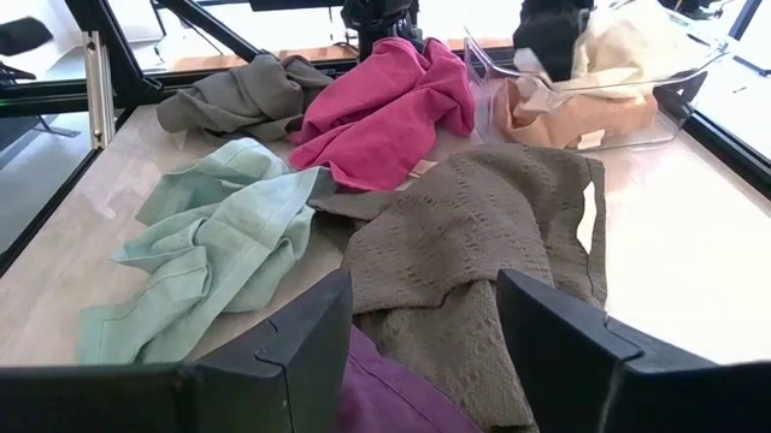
For pointing at the grey towel at 253,100, the required shift in the wrist image is up.
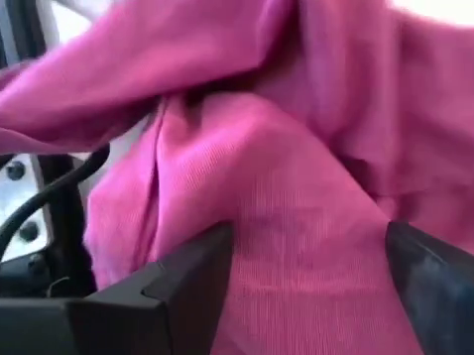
For pointing at the magenta towel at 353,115, the required shift in the wrist image is up.
